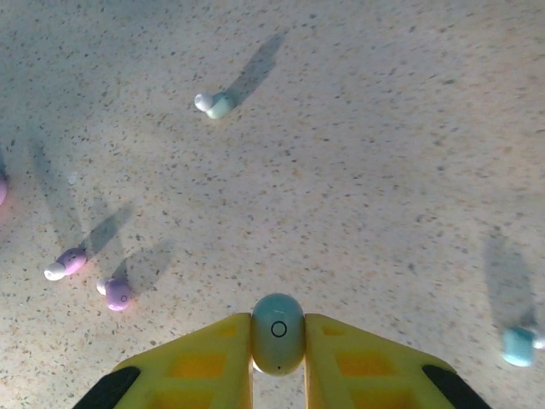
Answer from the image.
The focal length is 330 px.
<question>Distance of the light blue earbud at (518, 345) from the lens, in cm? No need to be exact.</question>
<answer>Estimated at 19 cm.</answer>
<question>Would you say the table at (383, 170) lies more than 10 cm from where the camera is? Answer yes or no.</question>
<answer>Yes</answer>
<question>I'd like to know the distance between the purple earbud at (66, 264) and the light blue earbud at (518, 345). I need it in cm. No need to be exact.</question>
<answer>Best guess: 29 cm.</answer>
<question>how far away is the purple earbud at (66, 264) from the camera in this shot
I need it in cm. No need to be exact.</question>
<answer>The depth is 23 cm.</answer>
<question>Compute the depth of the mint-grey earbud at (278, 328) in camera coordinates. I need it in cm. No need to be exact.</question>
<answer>That's 8 cm.</answer>
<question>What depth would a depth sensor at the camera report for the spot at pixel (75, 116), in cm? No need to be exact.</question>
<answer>Maybe 26 cm.</answer>
